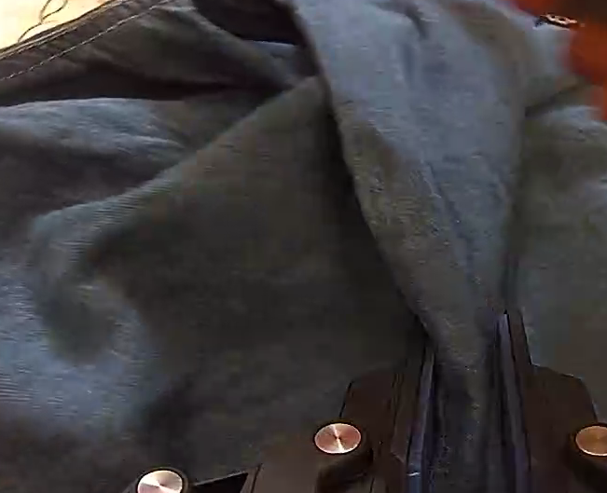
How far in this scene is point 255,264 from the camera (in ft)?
0.386

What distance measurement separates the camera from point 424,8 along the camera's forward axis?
0.593ft

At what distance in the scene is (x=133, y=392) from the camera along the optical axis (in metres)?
0.099

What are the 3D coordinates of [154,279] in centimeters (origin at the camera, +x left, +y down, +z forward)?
(3.0, 0.7, 11.1)

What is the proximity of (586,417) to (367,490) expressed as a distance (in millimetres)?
35

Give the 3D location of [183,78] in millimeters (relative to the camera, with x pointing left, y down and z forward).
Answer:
(31, -40, 137)

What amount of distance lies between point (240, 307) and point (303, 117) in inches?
1.75

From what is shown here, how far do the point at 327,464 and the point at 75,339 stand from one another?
5.5 centimetres

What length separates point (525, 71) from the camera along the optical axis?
186mm

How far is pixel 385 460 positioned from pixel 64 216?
7.8cm

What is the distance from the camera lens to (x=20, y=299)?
0.102m

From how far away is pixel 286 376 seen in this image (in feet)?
0.364

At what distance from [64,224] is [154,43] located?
1.93 inches

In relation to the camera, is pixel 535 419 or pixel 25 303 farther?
pixel 25 303

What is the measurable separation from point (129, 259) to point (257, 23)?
76mm

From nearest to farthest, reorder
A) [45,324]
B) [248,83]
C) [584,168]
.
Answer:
[45,324], [248,83], [584,168]

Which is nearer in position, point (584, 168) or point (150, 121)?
point (150, 121)

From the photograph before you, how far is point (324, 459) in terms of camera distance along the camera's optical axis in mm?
73

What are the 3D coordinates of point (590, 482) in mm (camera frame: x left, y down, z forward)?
(-35, 32, 63)

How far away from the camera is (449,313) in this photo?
0.355 feet

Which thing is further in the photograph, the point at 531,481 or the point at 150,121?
the point at 150,121

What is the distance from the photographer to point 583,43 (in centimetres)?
11.3

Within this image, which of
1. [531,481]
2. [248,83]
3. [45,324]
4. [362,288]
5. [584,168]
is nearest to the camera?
[531,481]
